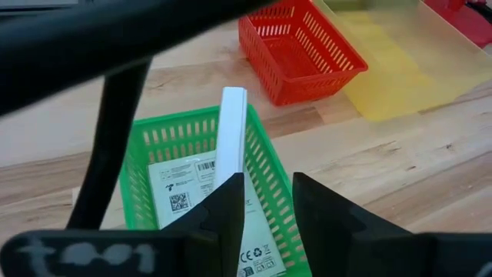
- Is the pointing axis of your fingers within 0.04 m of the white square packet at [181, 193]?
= no
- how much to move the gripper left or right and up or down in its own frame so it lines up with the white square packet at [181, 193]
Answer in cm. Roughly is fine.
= left by 6 / down by 5
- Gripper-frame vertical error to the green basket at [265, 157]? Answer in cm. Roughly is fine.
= down by 3
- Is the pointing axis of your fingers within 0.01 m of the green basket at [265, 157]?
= no
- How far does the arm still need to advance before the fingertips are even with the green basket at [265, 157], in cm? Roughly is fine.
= 9
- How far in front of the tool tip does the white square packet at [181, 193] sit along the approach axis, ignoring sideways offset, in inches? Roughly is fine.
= 3
